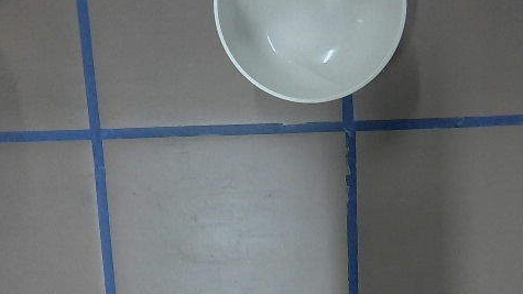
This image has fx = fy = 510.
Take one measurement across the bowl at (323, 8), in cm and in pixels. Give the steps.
True size ≈ 15.1 cm
Edges: (214, 8), (405, 8)
Apparent size = 405 − 214 = 191 px
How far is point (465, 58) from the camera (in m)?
0.469
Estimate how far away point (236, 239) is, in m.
0.495
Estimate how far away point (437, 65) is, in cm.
47.0
